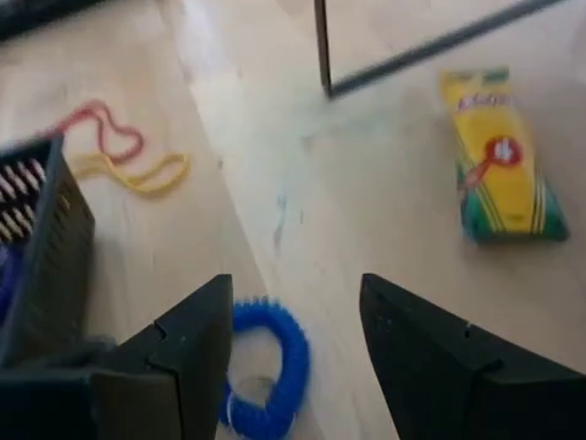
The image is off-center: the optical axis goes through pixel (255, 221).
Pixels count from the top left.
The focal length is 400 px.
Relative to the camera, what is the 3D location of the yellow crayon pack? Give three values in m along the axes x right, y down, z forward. [0.098, -0.005, 0.151]
